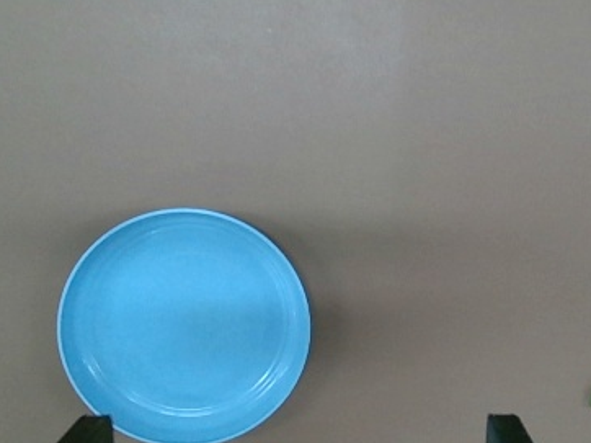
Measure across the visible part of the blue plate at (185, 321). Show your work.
Real size: about 19.9 cm
Edges: (57, 328), (309, 328)
Size in pixels = 309 - 57 = 252 px
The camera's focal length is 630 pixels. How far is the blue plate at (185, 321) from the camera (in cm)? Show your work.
Distance from the camera = focal length * real size / size in pixels = 630 * 19.9 / 252 = 49.8 cm
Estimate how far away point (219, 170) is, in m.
0.515
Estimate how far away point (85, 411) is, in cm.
53.0
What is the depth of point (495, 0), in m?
0.520
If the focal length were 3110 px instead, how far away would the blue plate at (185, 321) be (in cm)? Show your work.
Distance from the camera = focal length * real size / size in pixels = 3110 * 19.9 / 252 = 245.6 cm
